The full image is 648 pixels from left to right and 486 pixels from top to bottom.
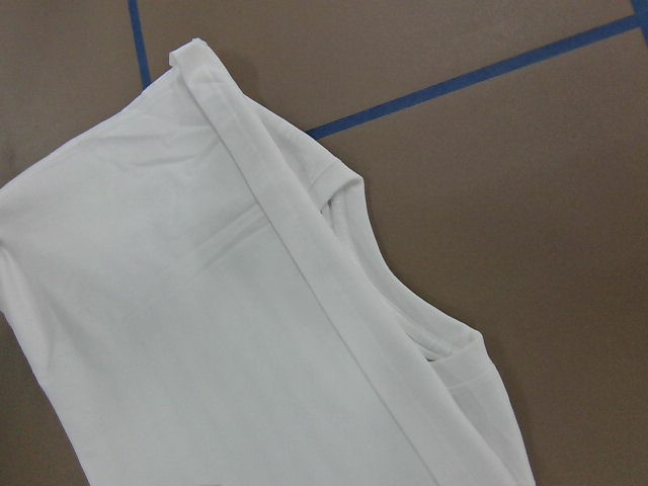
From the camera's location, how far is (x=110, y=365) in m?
0.41

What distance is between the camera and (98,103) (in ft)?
1.50

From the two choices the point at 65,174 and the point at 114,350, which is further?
the point at 65,174

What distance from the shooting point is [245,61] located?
411mm

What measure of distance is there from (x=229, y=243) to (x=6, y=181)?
27.7 centimetres

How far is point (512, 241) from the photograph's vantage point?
1.085 ft

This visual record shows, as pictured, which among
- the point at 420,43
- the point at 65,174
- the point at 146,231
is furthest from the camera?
the point at 65,174

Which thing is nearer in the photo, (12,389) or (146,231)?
(146,231)

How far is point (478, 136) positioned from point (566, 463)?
0.755 ft

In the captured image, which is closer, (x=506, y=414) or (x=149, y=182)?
(x=506, y=414)

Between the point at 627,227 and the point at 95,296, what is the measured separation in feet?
1.38

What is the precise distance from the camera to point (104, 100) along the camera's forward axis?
0.46 m

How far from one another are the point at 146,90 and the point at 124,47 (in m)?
0.07

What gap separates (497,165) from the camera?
1.114 feet

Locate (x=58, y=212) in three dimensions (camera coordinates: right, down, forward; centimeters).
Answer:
(-24.7, -2.7, 43.2)

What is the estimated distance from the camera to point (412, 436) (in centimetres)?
32.7

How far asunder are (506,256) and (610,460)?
0.14 metres

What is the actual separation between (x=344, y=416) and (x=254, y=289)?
118mm

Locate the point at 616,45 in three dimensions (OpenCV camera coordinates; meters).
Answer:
(0.203, -0.137, 0.325)

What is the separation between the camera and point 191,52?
412 mm

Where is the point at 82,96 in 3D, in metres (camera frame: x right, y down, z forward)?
(-0.242, -0.144, 0.465)

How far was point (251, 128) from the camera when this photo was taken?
0.38m

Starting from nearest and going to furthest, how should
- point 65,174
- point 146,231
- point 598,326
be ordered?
point 598,326 → point 146,231 → point 65,174
